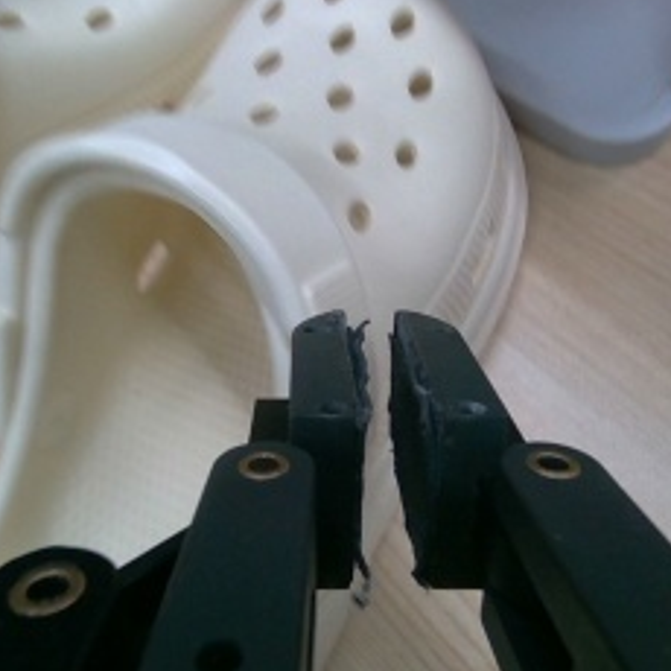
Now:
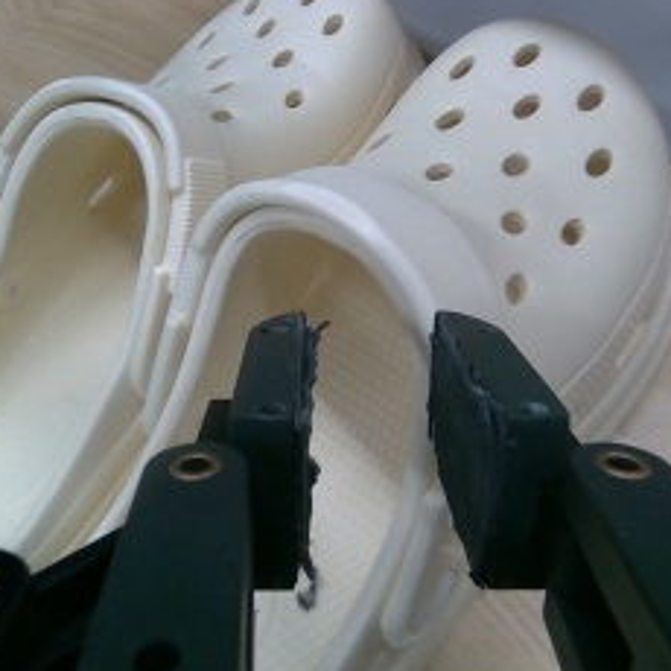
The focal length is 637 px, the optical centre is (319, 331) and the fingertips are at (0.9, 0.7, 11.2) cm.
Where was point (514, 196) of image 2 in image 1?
[343, 126]
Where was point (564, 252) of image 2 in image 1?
[401, 175]
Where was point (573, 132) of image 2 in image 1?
[391, 58]
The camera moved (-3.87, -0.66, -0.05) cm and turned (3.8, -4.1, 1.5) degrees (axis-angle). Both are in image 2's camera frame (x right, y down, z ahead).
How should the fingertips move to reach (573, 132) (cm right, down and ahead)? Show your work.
Match in image 1: (391, 58)
Lens distortion: small
Without the rotation = (391, 58) rotated by (-3.8, 4.1, -1.5) degrees = (429, 102)
Disparity in x = 429 - 573 = -144 px
Pixels from centre = 429 - 319 = 110 px
Depth = (focal length * move right - pixels from centre * move ahead) / disparity = (637 * (-3.87) - 110 * (-0.05)) / (-144) = (-2465.19 - (-5.5)) / (-144) = -2459.69 / (-144) = 17.1 cm
Right of the camera = (x - centre x) * depth / focal length = (573 - 319) * 17.1 / 637 = 6.8 cm
Down from the camera = (y - centre y) * depth / focal length = (132 - 331) * 17.1 / 637 = -5.3 cm
Offset = (right, down, depth) - fingertips = (6.8, -5.3, 17.1) - (0.9, 0.7, 11.2) = (5.9, -6.0, 5.9) cm
Would the fingertips close on that exact spot? no
